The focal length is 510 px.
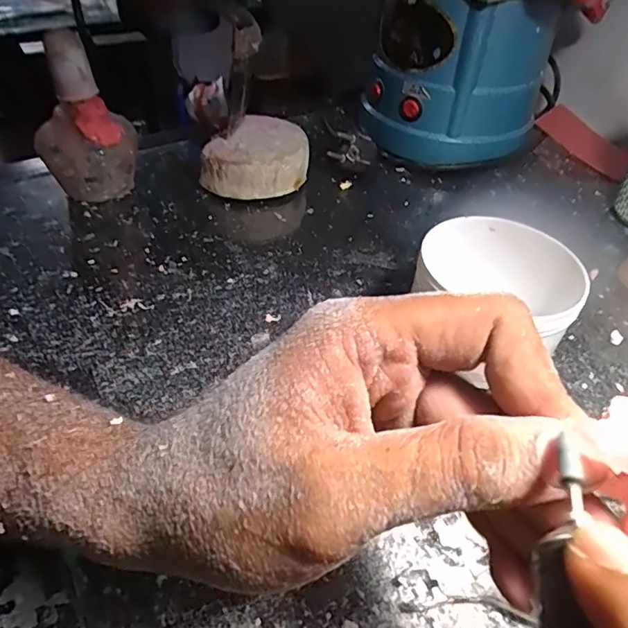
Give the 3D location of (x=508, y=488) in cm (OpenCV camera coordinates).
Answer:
(4.3, 3.9, 11.5)

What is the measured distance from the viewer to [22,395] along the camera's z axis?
0.620 ft

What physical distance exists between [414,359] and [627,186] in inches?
15.63

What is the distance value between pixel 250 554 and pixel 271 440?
0.027 metres

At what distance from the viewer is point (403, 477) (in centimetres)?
11.5

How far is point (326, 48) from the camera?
95.9 cm

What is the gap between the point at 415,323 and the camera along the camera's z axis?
13.5 cm

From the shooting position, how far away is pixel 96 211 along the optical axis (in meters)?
0.407

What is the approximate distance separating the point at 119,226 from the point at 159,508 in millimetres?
305

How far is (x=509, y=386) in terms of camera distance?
12.9 centimetres

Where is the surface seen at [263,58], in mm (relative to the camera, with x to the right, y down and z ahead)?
(-84, -427, 858)

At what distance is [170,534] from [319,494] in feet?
0.156

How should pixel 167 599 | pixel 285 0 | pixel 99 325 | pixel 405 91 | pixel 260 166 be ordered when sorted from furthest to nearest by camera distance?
pixel 285 0, pixel 405 91, pixel 260 166, pixel 99 325, pixel 167 599

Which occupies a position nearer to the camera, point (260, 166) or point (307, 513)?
point (307, 513)

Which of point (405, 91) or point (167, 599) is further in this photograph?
point (405, 91)

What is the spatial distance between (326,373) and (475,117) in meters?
0.405

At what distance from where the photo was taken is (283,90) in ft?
3.035

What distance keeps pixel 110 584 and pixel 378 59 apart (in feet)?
1.516

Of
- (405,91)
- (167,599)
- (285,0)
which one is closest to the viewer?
(167,599)

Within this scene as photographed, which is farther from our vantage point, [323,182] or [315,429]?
[323,182]

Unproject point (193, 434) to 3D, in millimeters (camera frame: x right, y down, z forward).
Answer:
(-34, 34, 143)

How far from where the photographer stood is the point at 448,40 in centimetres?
41.5

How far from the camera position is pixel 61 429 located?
0.170 meters
